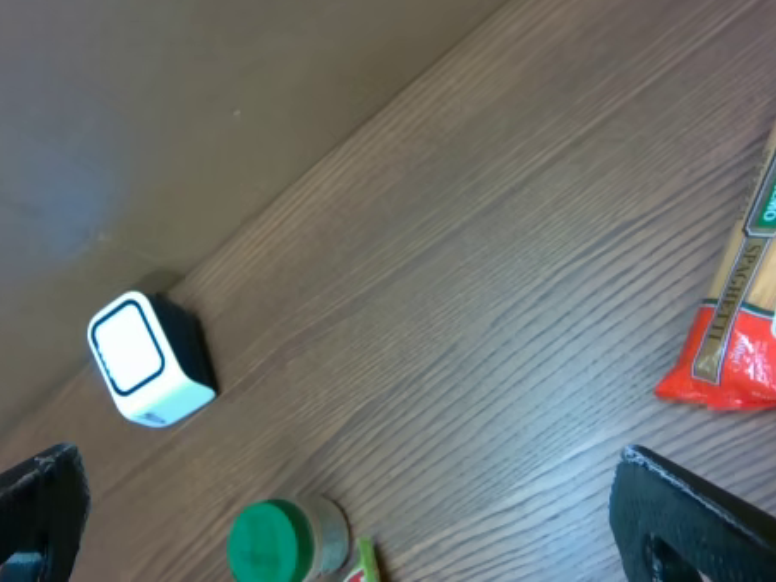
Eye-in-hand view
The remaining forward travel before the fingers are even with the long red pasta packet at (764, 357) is 21 cm.
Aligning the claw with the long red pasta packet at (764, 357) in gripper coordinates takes 25 cm to the right and 12 cm down.
